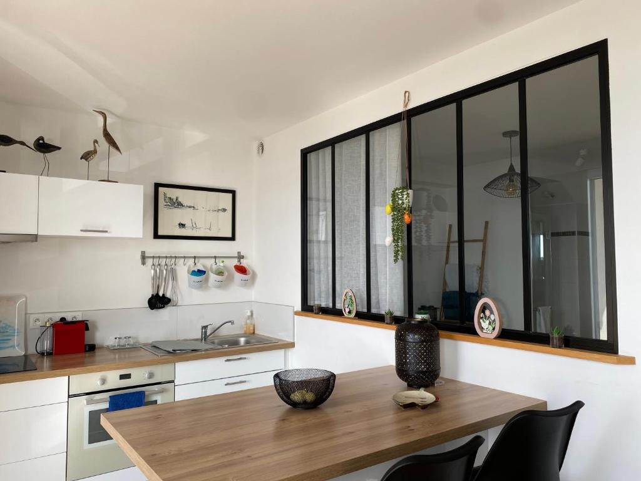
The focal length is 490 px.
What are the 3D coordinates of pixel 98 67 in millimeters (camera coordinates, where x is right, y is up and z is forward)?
(-1214, 947, 2684)

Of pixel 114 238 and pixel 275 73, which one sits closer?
pixel 275 73

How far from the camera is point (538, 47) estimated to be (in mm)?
2166

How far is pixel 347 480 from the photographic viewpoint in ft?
5.62

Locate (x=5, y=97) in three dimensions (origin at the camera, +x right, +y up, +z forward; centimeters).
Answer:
(-203, 92, 316)

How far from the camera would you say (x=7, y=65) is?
8.71 feet

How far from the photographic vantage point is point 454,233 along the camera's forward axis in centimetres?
261

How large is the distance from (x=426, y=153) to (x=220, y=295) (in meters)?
2.18

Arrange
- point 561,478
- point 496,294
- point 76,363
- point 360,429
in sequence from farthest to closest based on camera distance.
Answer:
point 76,363 → point 496,294 → point 561,478 → point 360,429

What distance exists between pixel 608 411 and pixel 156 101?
3034mm

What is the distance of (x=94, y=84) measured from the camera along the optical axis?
294cm

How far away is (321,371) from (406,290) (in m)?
0.92

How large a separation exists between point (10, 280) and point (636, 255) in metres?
3.52

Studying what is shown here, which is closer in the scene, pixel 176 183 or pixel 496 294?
pixel 496 294

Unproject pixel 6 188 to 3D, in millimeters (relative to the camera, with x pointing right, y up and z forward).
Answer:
(-1859, 306, 2904)

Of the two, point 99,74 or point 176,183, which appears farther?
point 176,183

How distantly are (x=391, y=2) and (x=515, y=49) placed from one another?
0.65 metres

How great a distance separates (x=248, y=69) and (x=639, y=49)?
1842 millimetres

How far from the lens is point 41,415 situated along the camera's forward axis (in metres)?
2.71

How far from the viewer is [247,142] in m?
4.31

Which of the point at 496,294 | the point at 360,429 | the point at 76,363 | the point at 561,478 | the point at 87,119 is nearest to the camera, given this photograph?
the point at 360,429

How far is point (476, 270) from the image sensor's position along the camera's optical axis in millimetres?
2465

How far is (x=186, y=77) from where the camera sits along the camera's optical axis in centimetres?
285
